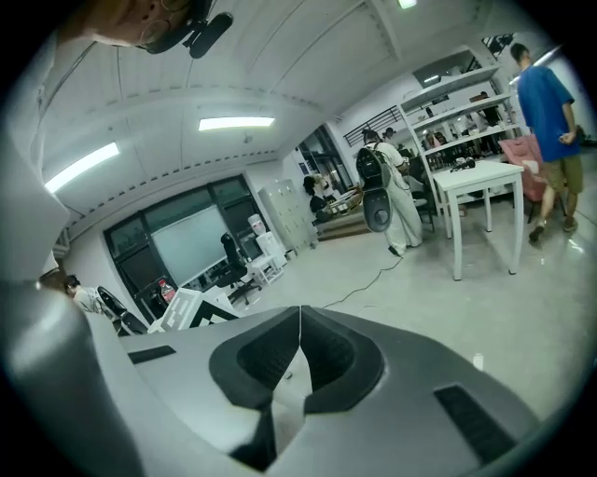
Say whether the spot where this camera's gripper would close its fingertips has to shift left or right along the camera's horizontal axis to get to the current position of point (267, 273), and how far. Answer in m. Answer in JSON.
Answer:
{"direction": "left", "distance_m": 0.729}

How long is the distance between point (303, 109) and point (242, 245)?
3.274 meters

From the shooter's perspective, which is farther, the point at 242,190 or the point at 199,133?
the point at 242,190

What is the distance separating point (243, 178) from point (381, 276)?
3.866 meters

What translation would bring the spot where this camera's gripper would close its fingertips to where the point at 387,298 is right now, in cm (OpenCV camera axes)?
(76.1, 46.9, 94.5)

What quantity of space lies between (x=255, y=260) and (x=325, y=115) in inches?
146.32

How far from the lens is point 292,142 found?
3.436m

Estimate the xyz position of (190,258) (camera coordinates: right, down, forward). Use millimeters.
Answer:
(-2329, 438, 2579)

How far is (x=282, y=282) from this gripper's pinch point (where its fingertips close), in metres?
2.400

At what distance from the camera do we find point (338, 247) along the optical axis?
271.7cm

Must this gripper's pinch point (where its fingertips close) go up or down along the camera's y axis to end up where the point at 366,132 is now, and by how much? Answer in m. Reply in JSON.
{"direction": "up", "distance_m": 1.294}

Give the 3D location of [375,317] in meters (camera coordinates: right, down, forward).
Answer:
(0.593, 0.623, 0.951)

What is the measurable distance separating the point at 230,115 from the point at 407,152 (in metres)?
2.893

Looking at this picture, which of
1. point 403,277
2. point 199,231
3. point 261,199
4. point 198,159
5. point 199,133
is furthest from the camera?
point 261,199

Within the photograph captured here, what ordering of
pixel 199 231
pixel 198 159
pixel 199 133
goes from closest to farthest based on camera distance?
pixel 199 133
pixel 198 159
pixel 199 231

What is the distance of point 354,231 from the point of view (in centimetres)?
286.9

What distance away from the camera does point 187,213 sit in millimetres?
2654

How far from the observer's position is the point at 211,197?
120.03 inches

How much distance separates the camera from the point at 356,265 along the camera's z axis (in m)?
1.785

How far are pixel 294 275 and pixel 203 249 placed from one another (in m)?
2.102

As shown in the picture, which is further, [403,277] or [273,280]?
[273,280]

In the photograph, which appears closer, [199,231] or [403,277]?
[403,277]

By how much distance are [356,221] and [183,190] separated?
4.026 m

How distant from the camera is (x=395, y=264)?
139.5 centimetres

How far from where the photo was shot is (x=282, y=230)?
3422mm

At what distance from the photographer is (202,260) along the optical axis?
2741 mm

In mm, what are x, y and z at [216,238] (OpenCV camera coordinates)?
(-1925, -1, 3021)
